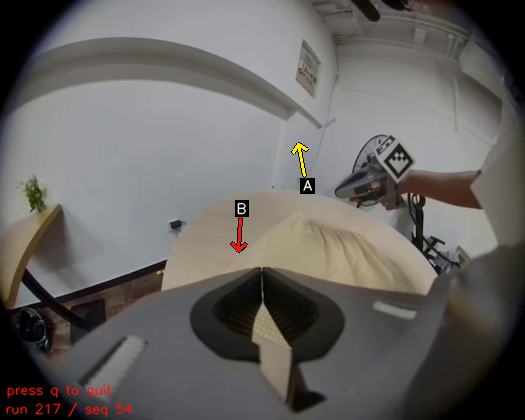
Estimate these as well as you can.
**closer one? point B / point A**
point B

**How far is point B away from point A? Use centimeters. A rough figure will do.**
138

